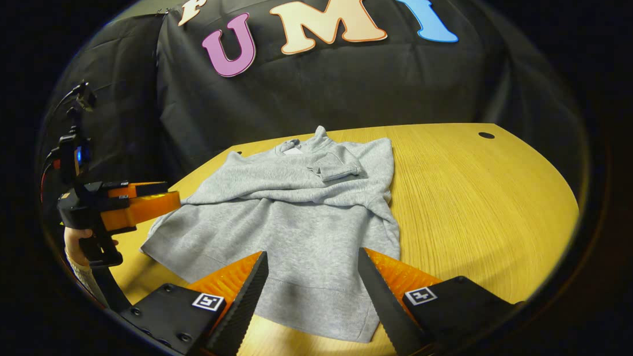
Between the grey sweatshirt near (298, 215) and the point at (320, 121), which is at greater depth?
The point at (320, 121)
Between the point at (369, 61) and the point at (229, 114), which is at greater depth?
The point at (229, 114)
Between the point at (344, 274) and the point at (275, 199), which is at greater depth?
The point at (275, 199)
Between the point at (286, 42) and the point at (172, 177), which is at greater depth?
The point at (172, 177)
If you stretched a string from the grey sweatshirt near (298, 215) straight to the point at (286, 42), how long would it be? In centimeters, please.
63.5 cm
what is distance between the point at (275, 199) and the point at (229, 114)
In centimeters, please.
58.2 cm
how far between the point at (172, 177) and the point at (369, 61)
In centimeters, please.
117.4 cm
